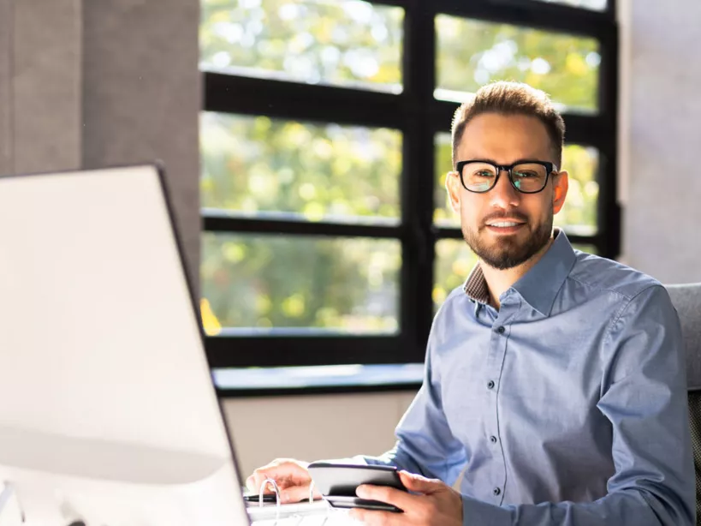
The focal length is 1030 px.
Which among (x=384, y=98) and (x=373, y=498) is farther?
(x=384, y=98)

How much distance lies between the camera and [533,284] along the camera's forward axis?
5.13 ft

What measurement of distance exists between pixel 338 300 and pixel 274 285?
0.84 ft

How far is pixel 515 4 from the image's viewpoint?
3986 mm

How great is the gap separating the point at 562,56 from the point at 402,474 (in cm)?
331

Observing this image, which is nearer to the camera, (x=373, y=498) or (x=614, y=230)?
(x=373, y=498)

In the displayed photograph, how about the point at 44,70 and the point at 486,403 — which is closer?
the point at 486,403

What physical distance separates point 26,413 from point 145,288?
242mm

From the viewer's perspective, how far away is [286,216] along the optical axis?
3.51 metres

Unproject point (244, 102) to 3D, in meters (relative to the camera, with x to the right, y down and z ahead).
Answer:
(-0.35, -0.53, 3.41)

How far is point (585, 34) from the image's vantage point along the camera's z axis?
4.17 m

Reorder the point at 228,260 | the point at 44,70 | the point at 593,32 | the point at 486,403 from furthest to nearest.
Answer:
the point at 593,32
the point at 228,260
the point at 44,70
the point at 486,403

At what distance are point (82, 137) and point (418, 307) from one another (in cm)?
136

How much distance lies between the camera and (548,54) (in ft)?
13.5

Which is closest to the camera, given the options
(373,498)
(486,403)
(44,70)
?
(373,498)

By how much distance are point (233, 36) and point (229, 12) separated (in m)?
0.08

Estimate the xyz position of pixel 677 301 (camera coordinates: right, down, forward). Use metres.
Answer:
(0.53, 0.06, 1.64)

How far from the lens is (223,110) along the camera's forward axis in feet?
11.1

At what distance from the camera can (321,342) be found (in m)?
3.54

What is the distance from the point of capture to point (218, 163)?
340 centimetres

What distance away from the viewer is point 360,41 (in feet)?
12.1

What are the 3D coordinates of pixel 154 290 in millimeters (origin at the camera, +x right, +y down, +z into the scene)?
(-150, 21, 797)

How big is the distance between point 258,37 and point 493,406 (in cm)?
219
